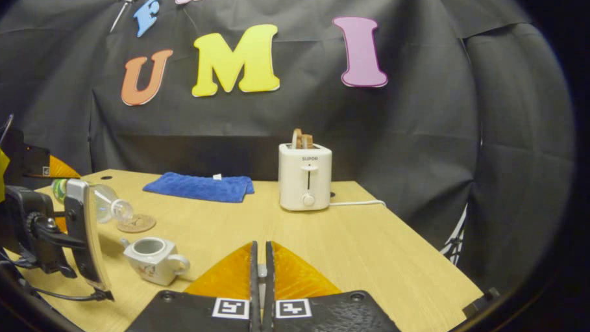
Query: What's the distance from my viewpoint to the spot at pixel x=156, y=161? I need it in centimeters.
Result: 75.1 cm
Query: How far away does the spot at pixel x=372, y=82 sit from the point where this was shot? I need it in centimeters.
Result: 58.3 cm
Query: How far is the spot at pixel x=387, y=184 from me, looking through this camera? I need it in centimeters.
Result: 68.7 cm
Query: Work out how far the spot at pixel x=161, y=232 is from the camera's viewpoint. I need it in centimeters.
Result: 33.4 cm
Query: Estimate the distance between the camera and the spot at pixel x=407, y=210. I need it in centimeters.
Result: 65.2 cm
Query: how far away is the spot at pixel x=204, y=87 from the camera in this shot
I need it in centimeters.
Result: 69.2 cm
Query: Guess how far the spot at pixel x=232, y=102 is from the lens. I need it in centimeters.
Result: 69.2 cm
